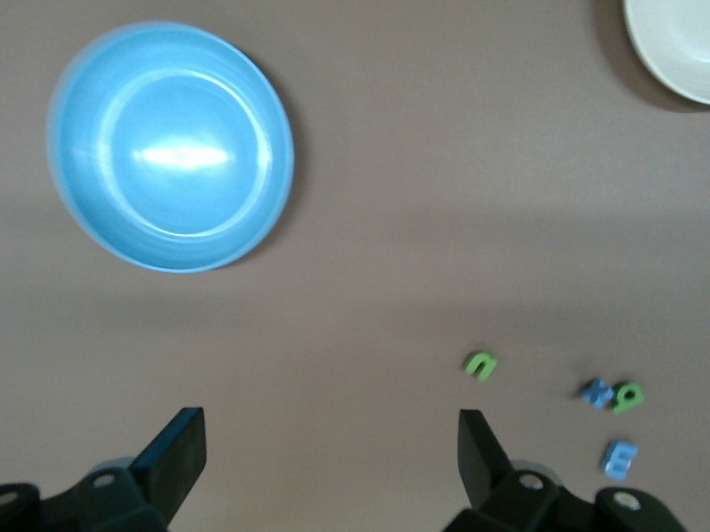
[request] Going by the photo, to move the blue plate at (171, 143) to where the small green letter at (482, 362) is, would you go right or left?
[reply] right
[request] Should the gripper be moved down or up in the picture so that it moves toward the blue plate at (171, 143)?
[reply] up
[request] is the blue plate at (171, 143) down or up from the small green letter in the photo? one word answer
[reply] up
